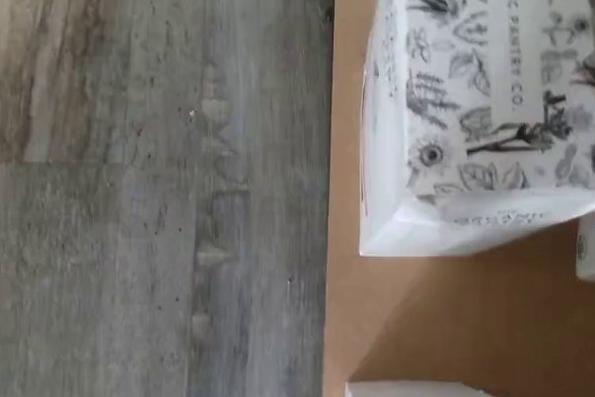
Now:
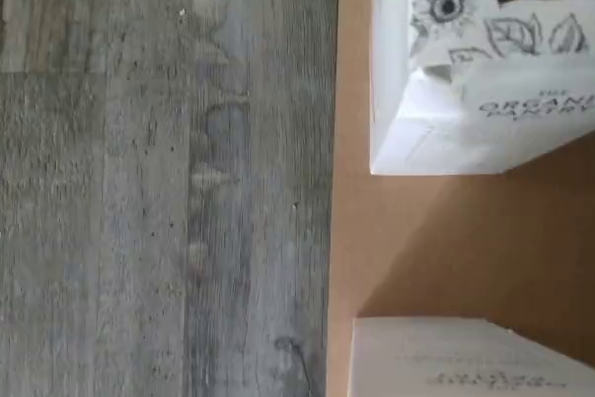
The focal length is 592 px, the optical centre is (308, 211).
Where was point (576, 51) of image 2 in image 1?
[521, 188]
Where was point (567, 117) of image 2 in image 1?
[518, 224]
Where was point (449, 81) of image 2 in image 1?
[434, 204]
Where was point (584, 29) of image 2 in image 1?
[526, 173]
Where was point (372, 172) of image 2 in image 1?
[361, 253]
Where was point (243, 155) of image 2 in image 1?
[243, 236]
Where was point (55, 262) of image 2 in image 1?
[69, 333]
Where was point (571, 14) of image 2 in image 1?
[517, 163]
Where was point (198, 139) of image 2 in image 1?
[204, 222]
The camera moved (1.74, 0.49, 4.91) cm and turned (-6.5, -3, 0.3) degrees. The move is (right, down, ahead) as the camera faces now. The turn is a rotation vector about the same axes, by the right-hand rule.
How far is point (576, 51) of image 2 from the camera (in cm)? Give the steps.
Match in image 1: (521, 188)
Lens distortion: small
Without the rotation = (521, 188) rotated by (6.5, 3, -0.3) degrees = (559, 118)
Shift in y = 118 − 51 = 67 px
Pixels from centre = 118 − 211 = -93 px
Depth = (focal length × move down − pixels from centre × move ahead) ÷ shift = (592 × 0.49 − (-93) × 4.91) ÷ 67 = (290.08 − (-456.63)) ÷ 67 = 746.71 ÷ 67 = 11.1 cm
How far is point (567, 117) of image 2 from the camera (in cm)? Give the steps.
Match in image 1: (518, 224)
Lens distortion: small
Without the rotation = (518, 224) rotated by (6.5, 3, -0.3) degrees = (554, 155)
Shift in y = 155 − 117 = 38 px
Pixels from centre = 155 − 211 = -56 px
Depth = (focal length × move down − pixels from centre × move ahead) ÷ shift = (592 × 0.49 − (-56) × 4.91) ÷ 38 = (290.08 − (-274.96)) ÷ 38 = 565.04 ÷ 38 = 14.9 cm
